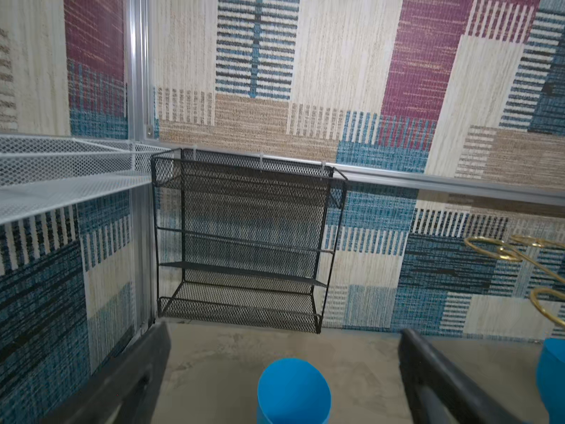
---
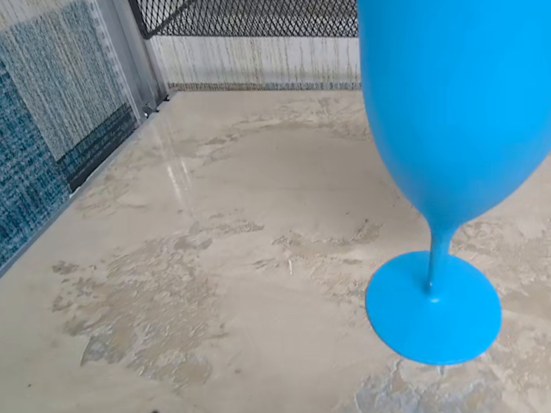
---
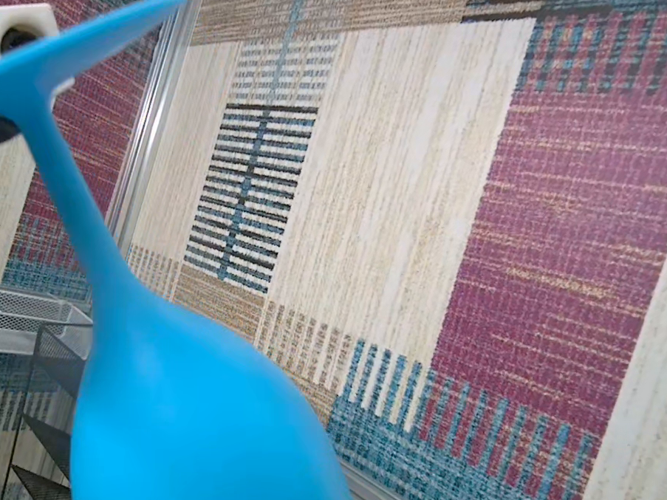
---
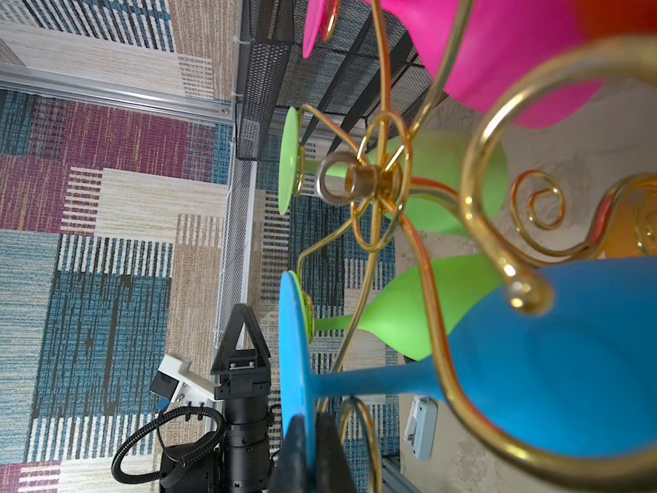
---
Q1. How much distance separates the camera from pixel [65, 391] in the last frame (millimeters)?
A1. Along the camera's viewing axis, pixel [65, 391] in the last frame is 580 millimetres out.

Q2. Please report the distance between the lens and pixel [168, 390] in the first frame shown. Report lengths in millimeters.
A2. Seen from the camera, pixel [168, 390] in the first frame shown lies at a depth of 428 millimetres.

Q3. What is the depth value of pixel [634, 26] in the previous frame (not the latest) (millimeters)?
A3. Pixel [634, 26] in the previous frame (not the latest) sits 458 millimetres from the camera.

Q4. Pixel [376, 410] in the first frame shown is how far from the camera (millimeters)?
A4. Seen from the camera, pixel [376, 410] in the first frame shown lies at a depth of 435 millimetres.

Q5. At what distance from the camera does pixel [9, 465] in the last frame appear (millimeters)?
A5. The estimated depth of pixel [9, 465] in the last frame from the camera is 536 millimetres.

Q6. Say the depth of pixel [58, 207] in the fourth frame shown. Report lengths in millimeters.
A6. Pixel [58, 207] in the fourth frame shown sits 628 millimetres from the camera.

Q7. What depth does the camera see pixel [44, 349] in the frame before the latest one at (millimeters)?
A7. Pixel [44, 349] in the frame before the latest one lies at roughly 566 millimetres from the camera.

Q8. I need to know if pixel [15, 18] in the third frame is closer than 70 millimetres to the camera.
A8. Nope.

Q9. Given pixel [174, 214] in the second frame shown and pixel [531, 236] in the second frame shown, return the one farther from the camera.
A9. Depth comparison of pixel [174, 214] in the second frame shown and pixel [531, 236] in the second frame shown: the farther is pixel [174, 214] in the second frame shown.

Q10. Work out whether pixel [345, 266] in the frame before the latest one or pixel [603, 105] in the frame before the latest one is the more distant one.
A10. Of pixel [345, 266] in the frame before the latest one and pixel [603, 105] in the frame before the latest one, the camera is farther from pixel [345, 266] in the frame before the latest one.

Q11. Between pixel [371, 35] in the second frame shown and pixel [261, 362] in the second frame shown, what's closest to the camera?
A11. Comparing how far pixel [371, 35] in the second frame shown and pixel [261, 362] in the second frame shown are from the camera, the nearer is pixel [371, 35] in the second frame shown.

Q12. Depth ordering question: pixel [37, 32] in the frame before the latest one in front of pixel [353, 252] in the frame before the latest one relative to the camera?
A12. Yep.

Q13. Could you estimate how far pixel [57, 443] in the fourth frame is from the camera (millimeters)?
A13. Looking through the camera, pixel [57, 443] in the fourth frame is about 563 millimetres away.

